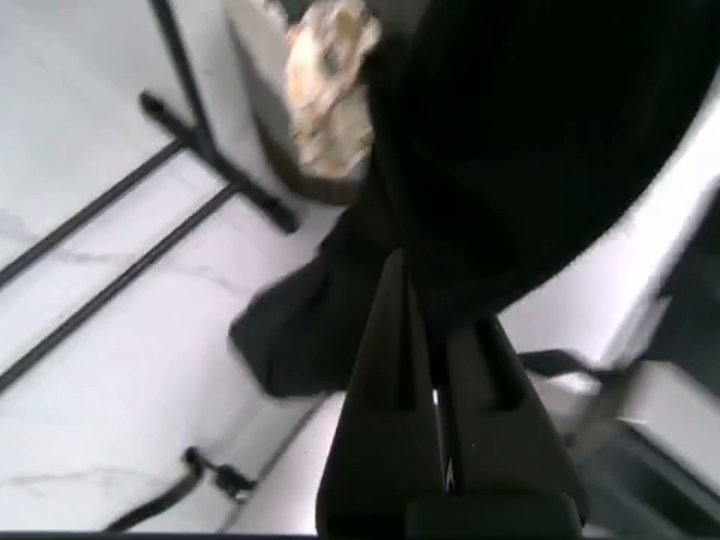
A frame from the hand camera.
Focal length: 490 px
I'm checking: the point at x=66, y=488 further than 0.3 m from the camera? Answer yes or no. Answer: yes
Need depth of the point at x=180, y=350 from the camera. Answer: It's roughly 80.8 cm from the lens.
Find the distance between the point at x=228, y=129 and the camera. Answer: The point at x=228, y=129 sits about 100.1 cm away.
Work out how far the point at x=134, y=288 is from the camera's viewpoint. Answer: Maybe 84.2 cm.
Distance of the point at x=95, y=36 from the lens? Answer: 103.6 cm or so.
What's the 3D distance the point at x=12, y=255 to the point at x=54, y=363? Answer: approx 21.4 cm
